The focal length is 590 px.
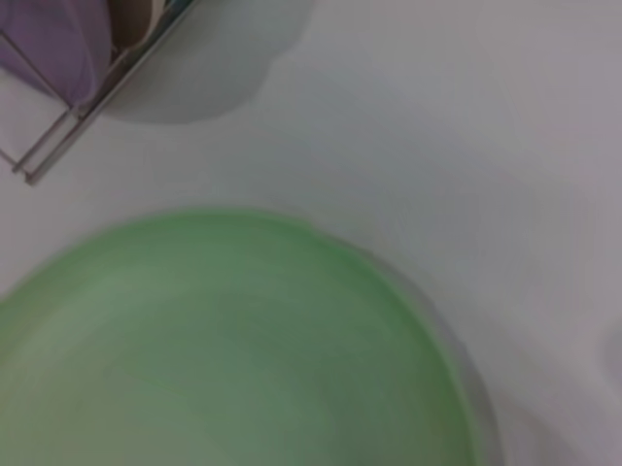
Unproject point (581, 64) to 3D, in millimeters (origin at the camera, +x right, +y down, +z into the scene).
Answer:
(119, -77, 268)

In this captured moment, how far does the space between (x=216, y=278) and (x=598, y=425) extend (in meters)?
0.151

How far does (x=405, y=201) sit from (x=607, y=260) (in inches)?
3.18

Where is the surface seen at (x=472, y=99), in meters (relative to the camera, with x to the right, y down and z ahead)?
(0.070, -0.061, 0.268)

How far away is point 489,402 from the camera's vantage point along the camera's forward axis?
210 millimetres

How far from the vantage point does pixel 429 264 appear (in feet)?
0.776

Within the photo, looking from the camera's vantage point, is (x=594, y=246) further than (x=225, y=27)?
No

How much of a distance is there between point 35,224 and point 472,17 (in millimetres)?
230

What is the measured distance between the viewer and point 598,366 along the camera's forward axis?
8.30 inches

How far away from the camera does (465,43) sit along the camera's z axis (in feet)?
0.930

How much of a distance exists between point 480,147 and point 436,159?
20mm

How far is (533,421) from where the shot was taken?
0.205 metres

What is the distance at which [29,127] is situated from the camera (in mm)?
302

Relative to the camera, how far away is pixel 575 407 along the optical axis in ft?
0.675

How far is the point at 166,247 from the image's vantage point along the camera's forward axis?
0.252 m

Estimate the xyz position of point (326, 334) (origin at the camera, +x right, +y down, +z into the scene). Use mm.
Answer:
(3, 39, 227)

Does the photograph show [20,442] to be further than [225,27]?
No

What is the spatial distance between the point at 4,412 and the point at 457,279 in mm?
185

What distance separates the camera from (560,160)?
24.8 centimetres

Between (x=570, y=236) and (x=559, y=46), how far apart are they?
0.321 feet
